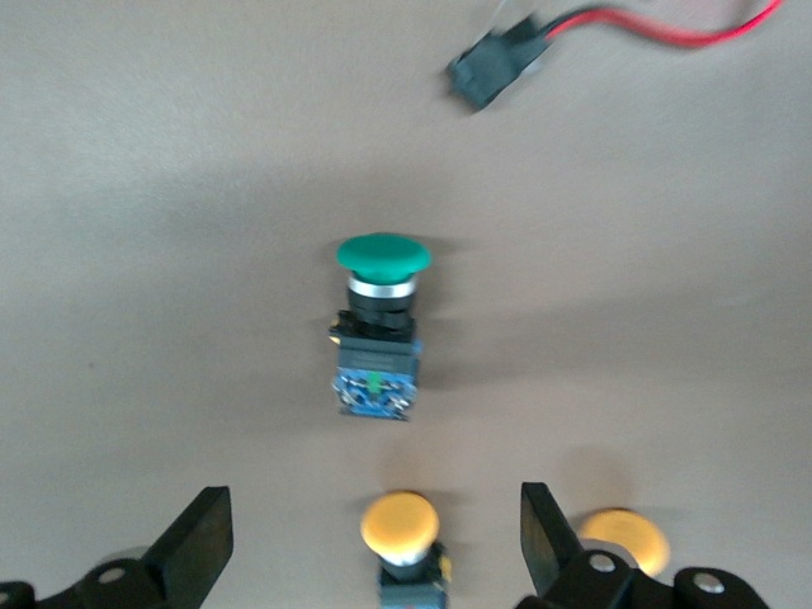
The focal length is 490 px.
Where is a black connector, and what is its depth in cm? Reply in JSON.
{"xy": [497, 60], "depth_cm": 18.2}
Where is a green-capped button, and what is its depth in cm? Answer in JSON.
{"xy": [382, 259], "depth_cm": 20.0}
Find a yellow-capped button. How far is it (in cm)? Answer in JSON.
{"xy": [401, 523], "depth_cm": 25.2}
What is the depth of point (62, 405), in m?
0.263
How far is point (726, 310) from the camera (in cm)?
22.3
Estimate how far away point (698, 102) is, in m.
0.195
